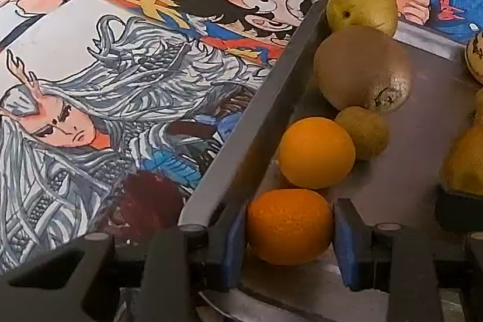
> For the orange at (x=287, y=222) to end up at the kiwi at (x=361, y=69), does it shift right or left?
Right.
> Answer down or up: on screen, which way is the kiwi from the orange at (x=287, y=222)?
Up.
> Do you think the kiwi is too wide for the gripper fingers if they open to 2 centimeters?
Yes.
> to bring the orange at (x=287, y=222) to the kiwi, closer to camera or farther from camera?
Farther.
